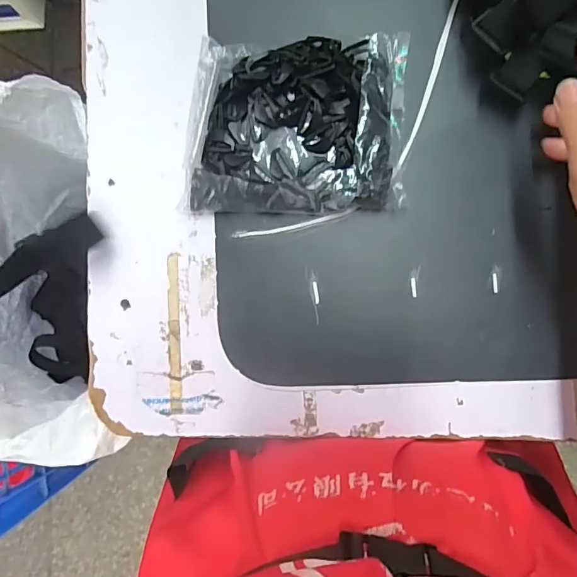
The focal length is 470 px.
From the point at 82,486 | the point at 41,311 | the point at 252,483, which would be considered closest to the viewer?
the point at 252,483

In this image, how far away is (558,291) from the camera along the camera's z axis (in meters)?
0.363

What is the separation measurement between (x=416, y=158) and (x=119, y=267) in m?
0.263

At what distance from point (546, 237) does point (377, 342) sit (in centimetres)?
15.6

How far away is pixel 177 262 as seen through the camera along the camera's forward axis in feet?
1.293

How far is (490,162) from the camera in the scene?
0.374m

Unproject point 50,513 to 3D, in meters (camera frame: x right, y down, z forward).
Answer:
(-0.569, 0.537, 1.116)

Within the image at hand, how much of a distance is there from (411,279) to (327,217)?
3.34 inches

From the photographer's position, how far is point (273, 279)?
1.265 ft

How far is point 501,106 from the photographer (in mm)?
374

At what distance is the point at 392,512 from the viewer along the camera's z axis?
0.960 feet

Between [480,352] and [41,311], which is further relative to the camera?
[41,311]

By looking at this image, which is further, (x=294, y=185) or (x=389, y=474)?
(x=294, y=185)

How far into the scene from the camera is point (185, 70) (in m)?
0.399

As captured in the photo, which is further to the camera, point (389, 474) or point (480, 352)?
point (480, 352)

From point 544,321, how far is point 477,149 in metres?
0.145

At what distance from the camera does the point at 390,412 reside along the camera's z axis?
37.5 centimetres

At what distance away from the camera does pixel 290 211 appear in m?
0.386

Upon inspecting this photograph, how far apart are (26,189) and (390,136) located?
1.581ft

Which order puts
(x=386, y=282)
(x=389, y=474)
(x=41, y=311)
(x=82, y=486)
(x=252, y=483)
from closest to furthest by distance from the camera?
(x=389, y=474)
(x=252, y=483)
(x=386, y=282)
(x=41, y=311)
(x=82, y=486)

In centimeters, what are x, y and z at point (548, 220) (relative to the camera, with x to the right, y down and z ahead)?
(20.5, -5.3, 36.7)

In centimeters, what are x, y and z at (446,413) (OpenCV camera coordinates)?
(12.6, 10.0, 37.3)

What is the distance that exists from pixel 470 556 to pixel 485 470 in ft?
0.231
